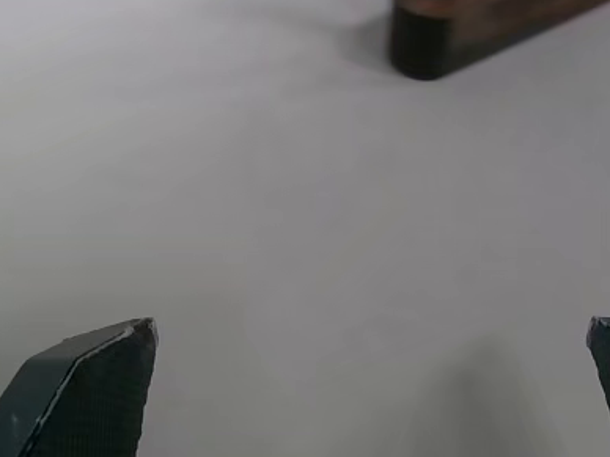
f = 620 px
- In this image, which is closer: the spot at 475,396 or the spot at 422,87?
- The spot at 475,396
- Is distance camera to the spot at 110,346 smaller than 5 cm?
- No
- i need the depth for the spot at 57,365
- 7.3 cm
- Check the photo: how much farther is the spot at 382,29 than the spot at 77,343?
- 12.1 cm
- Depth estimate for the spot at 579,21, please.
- 21.3 cm
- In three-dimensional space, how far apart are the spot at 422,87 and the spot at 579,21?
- 7.0 cm
